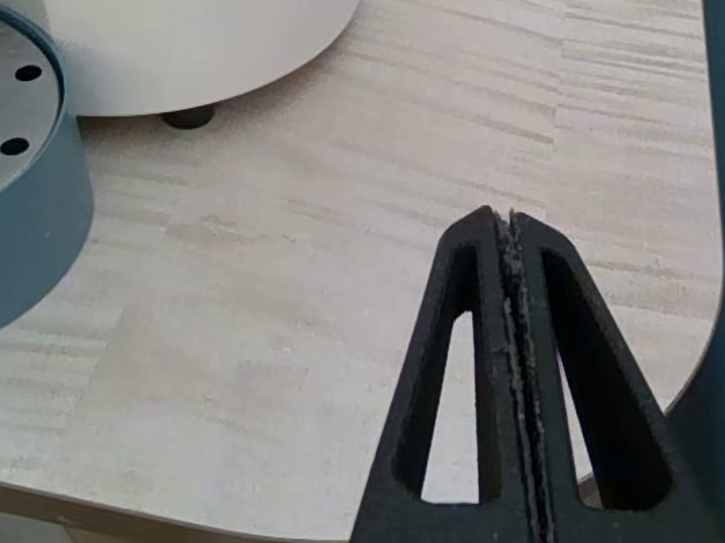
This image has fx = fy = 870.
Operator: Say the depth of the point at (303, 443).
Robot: 10.1 in
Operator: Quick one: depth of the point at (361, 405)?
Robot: 10.4 in
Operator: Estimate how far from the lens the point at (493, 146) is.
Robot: 13.5 in
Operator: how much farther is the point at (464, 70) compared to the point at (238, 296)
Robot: 3.4 in
